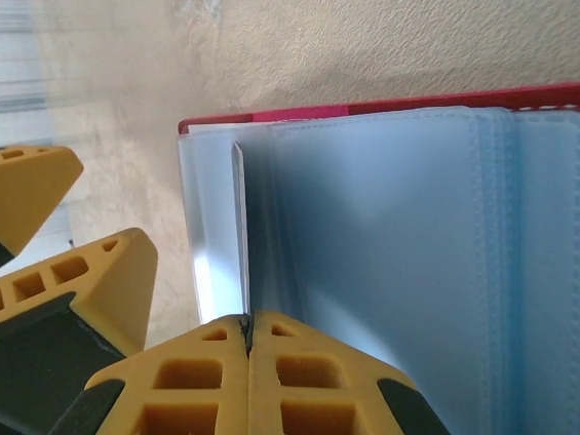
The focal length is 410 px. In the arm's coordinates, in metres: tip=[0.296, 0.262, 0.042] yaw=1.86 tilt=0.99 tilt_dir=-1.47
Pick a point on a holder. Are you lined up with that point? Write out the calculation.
Holder: at (334, 112)
Going straight down, the gripper lands at: (323, 301)
Error right in the picture ≈ -0.009 m (measured in the arm's xy plane; from this camera angle, the point appears right of the landing spot)
Error up in the picture ≈ 0.047 m
Picture right, in the arm's axes = (cos(yaw), sin(yaw)) = (cos(1.86), sin(1.86)) = (-0.285, 0.958)
Picture up, in the arm's axes = (-sin(yaw), cos(yaw)) = (-0.958, -0.285)
Move = error right × picture right + error up × picture up = -0.009 × (-0.285, 0.958) + 0.047 × (-0.958, -0.285) = (-0.042, -0.022) m
Goal = tip + move = (0.296, 0.262) + (-0.042, -0.022) = (0.254, 0.240) m
Distance to move = √((-0.042)² + (-0.022)²) = 0.047 m
Lined up (within 0.02 m)? 0.047 ≥ 0.02, so no
